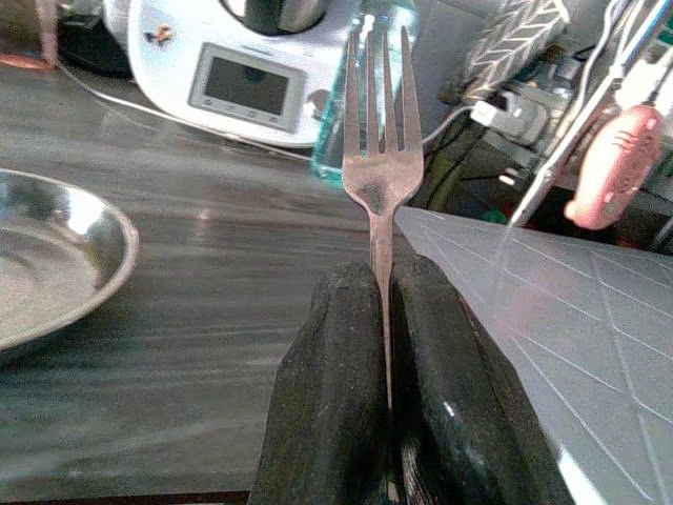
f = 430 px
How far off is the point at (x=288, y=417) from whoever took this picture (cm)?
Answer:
6 cm
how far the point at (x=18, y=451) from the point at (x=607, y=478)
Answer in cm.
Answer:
28 cm
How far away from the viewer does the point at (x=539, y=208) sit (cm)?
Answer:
58 cm
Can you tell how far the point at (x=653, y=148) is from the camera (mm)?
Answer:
496 mm
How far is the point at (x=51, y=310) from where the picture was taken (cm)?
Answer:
21 cm
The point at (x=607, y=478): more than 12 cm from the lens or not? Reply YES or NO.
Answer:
YES
